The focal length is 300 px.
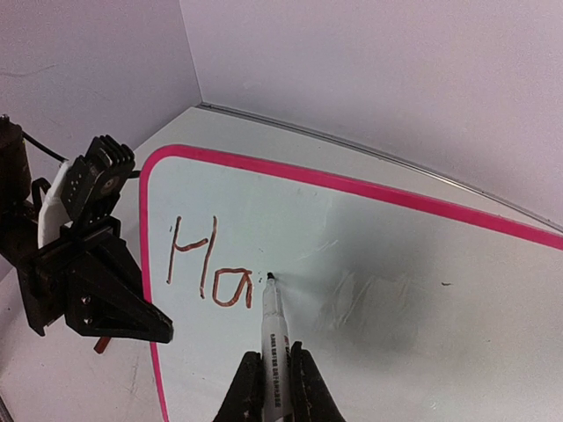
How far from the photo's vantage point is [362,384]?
0.147 m

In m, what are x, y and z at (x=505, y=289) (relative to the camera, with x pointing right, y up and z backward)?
(0.106, -0.036, -0.109)

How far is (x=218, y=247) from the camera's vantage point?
0.153 meters

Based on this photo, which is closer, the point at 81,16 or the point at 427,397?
the point at 427,397

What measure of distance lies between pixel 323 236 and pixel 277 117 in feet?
1.949

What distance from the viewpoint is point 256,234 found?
0.473 feet

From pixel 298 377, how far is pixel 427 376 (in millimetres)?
105

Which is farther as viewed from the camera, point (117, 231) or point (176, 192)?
point (117, 231)

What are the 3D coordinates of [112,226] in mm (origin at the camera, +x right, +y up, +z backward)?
(-135, -12, -227)

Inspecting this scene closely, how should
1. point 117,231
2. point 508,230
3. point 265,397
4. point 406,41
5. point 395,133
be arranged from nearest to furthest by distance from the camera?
point 265,397 → point 508,230 → point 117,231 → point 406,41 → point 395,133

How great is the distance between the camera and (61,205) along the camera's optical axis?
165 millimetres

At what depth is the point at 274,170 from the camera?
0.435 feet

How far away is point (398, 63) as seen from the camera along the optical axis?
1.410 feet

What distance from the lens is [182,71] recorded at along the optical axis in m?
0.690

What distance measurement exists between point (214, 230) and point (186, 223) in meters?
0.017

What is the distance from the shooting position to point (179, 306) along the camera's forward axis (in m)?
0.176

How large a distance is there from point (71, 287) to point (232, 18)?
0.593 meters
